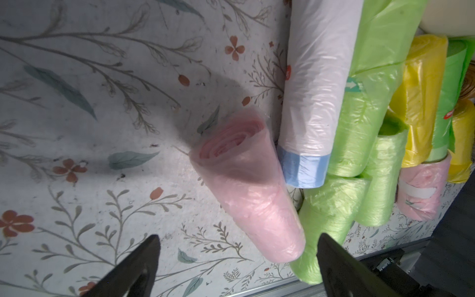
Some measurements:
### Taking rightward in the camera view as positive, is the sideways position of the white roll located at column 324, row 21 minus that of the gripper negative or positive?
positive

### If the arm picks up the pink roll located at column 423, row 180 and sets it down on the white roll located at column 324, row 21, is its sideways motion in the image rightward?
no

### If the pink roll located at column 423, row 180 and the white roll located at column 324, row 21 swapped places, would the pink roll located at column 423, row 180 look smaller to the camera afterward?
no

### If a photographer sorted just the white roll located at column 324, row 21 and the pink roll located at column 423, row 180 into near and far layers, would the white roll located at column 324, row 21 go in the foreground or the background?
the foreground

